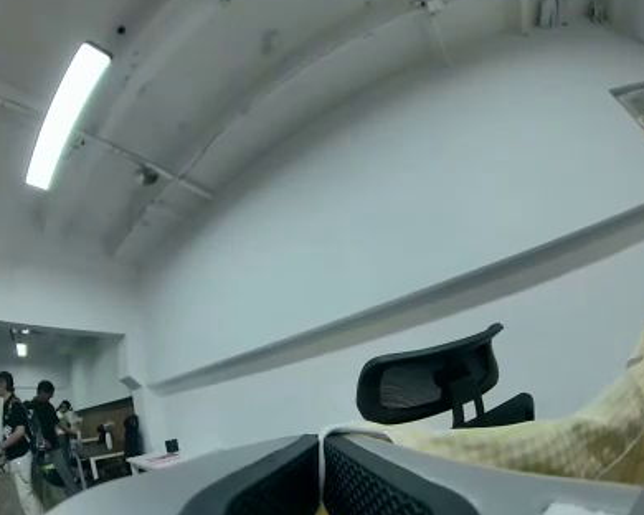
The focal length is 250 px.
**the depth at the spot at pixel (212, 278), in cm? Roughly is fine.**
211

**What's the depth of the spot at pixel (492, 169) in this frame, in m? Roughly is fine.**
1.21

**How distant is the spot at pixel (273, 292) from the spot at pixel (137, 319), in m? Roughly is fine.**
2.32

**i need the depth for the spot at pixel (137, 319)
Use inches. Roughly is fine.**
107

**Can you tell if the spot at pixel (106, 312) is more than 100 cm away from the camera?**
yep

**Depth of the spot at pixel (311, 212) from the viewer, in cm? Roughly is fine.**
173

